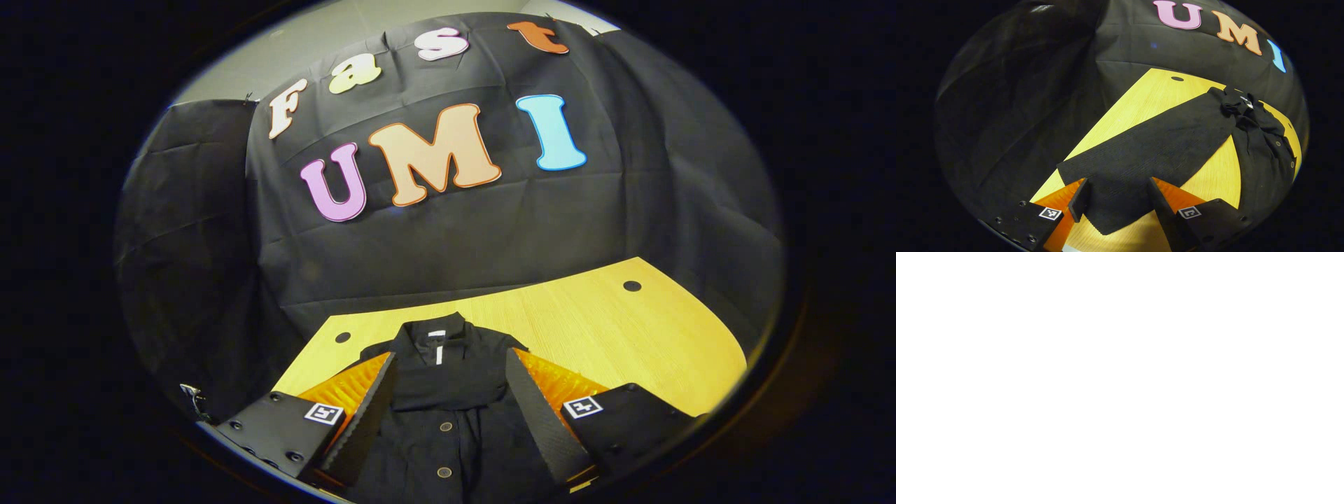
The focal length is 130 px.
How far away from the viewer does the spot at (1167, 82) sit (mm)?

roughly 369 millimeters

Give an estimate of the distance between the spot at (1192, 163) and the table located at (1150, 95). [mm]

roughly 202 millimeters

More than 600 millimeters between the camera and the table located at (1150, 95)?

no

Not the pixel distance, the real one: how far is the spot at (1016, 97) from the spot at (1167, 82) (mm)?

roughly 519 millimeters

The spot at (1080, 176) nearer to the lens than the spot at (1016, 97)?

yes

